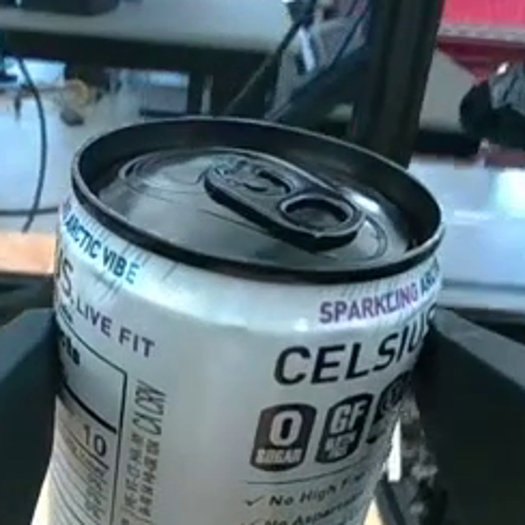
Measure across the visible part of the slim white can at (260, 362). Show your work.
Physical span ~ 4.7 cm
Opposite edges: (60, 355), (412, 369)
Span in the image = sqrt((412 - 60)**2 + (369 - 355)**2) = 352 px
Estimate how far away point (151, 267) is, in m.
0.08
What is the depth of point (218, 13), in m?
1.18
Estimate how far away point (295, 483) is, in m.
0.09
